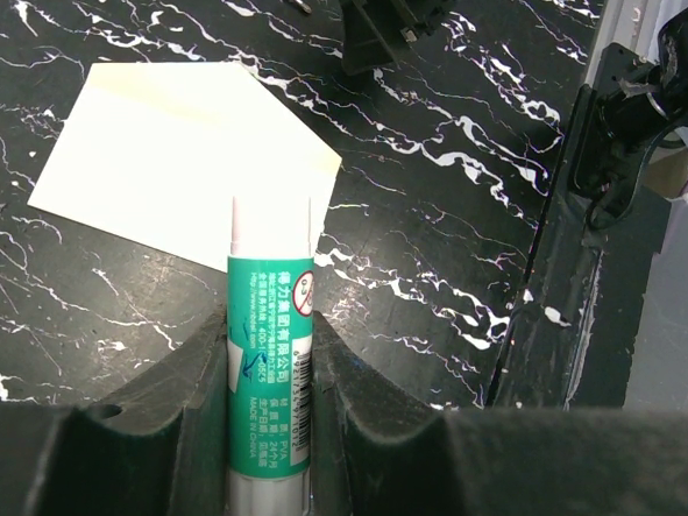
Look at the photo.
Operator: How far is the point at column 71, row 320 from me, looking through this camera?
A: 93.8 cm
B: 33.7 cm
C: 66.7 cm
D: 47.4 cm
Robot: B
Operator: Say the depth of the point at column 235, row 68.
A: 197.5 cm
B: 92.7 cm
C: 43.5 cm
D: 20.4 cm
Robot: C
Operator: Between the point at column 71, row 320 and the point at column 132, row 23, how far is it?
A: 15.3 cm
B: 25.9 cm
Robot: B
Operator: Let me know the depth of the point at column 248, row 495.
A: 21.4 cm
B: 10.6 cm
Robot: B
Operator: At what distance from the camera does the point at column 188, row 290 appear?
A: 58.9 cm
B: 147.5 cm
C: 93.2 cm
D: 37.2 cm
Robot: D
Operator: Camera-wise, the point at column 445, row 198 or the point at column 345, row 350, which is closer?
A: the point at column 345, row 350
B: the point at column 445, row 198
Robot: A
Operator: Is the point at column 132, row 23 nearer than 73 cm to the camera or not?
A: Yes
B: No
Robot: A
